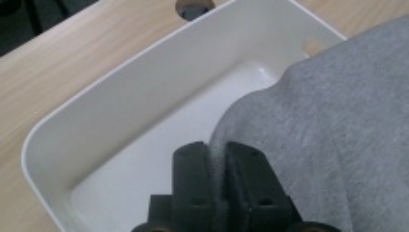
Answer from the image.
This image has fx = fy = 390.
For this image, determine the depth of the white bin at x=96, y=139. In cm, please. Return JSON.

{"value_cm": 33.9}

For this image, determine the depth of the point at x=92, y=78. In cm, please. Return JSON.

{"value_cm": 41.5}

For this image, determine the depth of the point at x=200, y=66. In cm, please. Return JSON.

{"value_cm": 39.1}

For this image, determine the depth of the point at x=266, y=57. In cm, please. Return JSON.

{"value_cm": 42.8}

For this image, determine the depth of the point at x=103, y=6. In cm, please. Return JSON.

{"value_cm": 47.3}

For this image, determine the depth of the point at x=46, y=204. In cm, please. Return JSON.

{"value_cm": 24.1}

